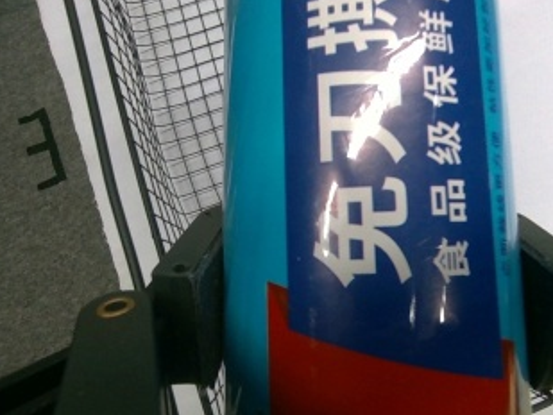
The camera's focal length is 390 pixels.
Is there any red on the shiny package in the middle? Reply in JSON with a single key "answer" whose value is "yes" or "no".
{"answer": "yes"}
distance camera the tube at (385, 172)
Somewhere near 5.9 cm.
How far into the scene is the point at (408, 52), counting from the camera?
6.1 cm from the camera.
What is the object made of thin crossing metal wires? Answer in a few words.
A wire mesh basket
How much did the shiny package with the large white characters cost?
I can't tell its price from the photo.
